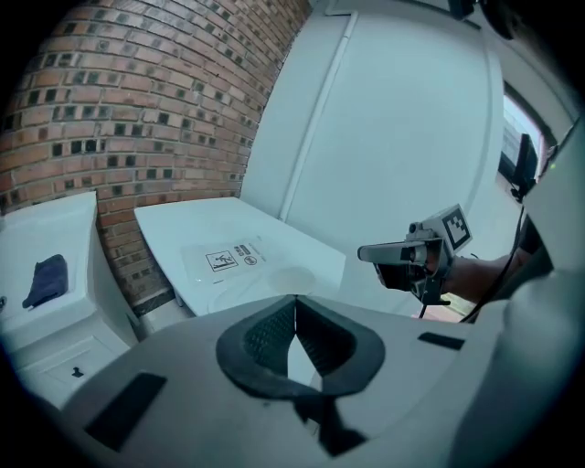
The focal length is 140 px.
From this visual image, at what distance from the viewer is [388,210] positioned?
1.966 feet

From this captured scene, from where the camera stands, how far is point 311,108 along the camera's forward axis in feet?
2.072

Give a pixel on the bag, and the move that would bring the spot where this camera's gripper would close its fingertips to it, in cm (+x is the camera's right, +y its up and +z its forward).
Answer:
(233, 259), offset (-18.9, -3.3, 27.8)

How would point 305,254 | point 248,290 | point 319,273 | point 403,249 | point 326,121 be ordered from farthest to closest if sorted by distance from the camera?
point 326,121 → point 305,254 → point 319,273 → point 248,290 → point 403,249

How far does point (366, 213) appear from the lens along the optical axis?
0.651 meters

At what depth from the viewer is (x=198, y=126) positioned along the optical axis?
1.635 feet

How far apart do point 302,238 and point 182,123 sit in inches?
31.36

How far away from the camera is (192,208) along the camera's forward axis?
560mm

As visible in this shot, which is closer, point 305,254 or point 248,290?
point 248,290

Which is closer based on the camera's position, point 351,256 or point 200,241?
point 200,241

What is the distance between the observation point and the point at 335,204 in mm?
710

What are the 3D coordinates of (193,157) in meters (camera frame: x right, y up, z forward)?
(-0.515, 0.370, 0.565)

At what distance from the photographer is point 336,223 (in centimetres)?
72.8

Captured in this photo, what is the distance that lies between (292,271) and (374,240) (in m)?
0.483

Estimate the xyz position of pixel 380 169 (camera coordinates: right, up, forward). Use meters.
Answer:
(0.417, 0.294, 0.576)

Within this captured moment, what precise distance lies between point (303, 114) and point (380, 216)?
0.703m

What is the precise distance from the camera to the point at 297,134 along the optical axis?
70.4cm

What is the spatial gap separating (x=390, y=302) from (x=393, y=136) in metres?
0.895
